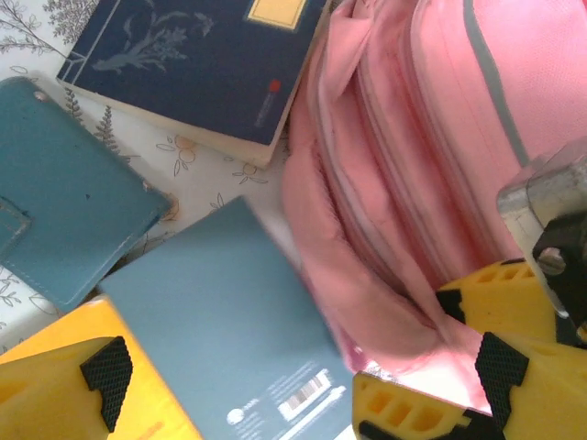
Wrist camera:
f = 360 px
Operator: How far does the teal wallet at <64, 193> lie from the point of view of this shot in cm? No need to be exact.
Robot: The camera is 18 cm from the teal wallet at <64, 193>.
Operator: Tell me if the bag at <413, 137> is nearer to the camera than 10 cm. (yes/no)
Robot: no
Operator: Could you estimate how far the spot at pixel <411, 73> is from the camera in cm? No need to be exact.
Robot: It's roughly 19 cm from the lens.
